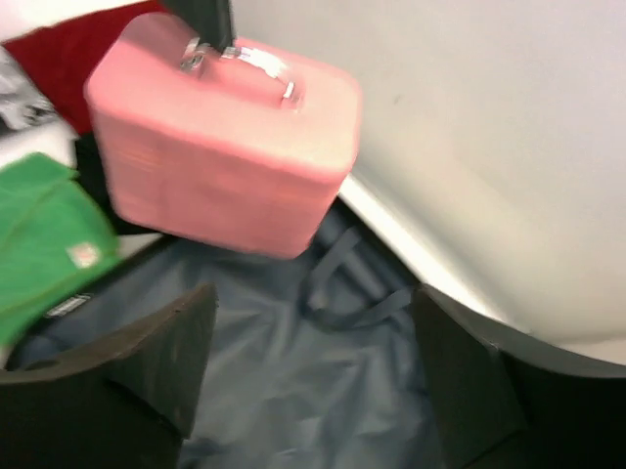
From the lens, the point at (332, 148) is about 29.3cm away.
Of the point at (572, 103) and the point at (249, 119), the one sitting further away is the point at (572, 103).
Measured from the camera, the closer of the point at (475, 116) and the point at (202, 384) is the point at (202, 384).
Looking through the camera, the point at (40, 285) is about 44.2cm away.
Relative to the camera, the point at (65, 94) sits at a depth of 54.5cm.
